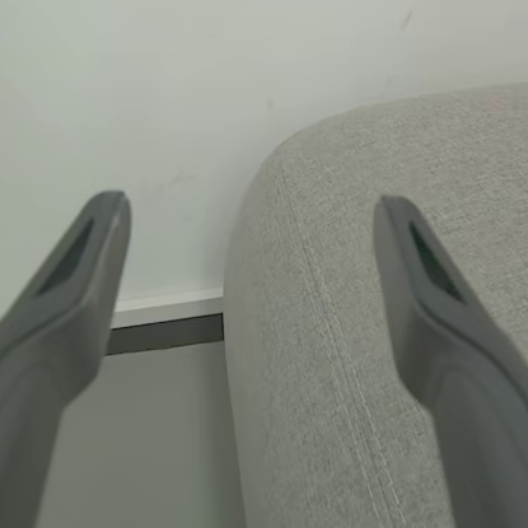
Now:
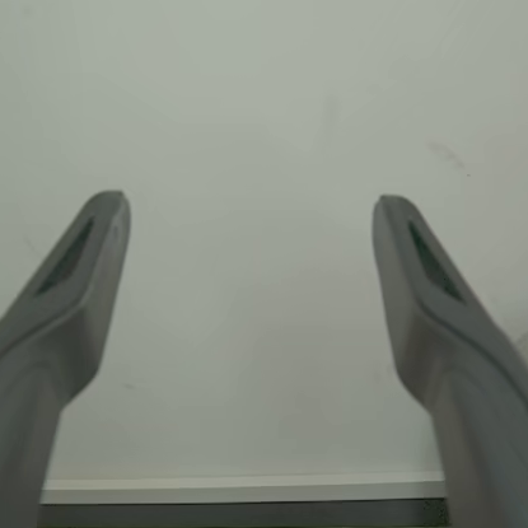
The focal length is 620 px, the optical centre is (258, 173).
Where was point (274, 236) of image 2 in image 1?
out of view
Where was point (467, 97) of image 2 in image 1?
out of view
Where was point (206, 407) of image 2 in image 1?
out of view
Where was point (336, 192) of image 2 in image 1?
out of view
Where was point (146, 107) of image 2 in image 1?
out of view
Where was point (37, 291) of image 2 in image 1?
on the gripper
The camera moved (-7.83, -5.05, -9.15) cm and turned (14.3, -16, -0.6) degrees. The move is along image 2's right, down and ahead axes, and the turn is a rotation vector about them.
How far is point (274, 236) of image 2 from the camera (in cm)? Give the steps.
Match in image 1: out of view, so can't triangulate
Depth by eye ≈ 62.1 cm
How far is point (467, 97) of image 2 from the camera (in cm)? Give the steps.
Match in image 1: out of view, so can't triangulate
Depth by eye ≈ 56.0 cm
